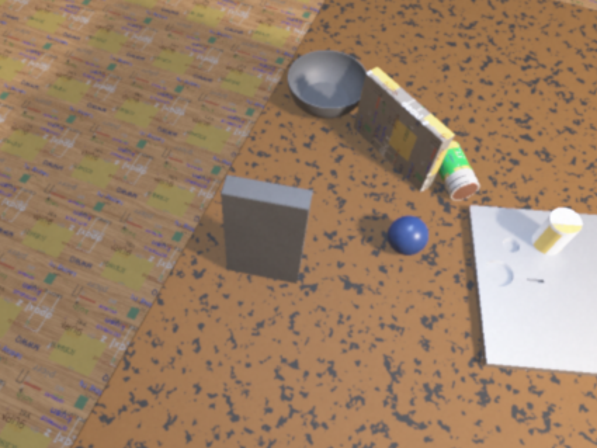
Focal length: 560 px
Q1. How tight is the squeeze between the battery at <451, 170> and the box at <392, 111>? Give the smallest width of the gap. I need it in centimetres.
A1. Around 1.0 cm

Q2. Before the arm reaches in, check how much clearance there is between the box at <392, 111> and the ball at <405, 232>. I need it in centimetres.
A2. Around 5.6 cm

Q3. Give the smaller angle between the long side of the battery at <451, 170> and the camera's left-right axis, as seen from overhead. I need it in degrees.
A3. Around 75°

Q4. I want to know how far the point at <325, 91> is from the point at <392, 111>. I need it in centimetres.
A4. Around 13.5 cm

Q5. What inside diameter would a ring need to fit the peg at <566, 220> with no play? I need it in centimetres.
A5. Around 3.1 cm

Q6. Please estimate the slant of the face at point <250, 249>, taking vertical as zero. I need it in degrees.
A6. Around 0°

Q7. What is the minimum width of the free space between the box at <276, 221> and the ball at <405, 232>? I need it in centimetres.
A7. Around 9.6 cm

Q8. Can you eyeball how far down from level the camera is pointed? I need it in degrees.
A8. Around 57°

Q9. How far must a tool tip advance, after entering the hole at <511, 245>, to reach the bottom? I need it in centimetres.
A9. Around 0.6 cm

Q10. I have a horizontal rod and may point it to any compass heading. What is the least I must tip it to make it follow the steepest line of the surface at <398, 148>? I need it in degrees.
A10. Around 90°

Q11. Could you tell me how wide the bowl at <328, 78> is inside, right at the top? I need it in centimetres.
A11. Around 9.7 cm

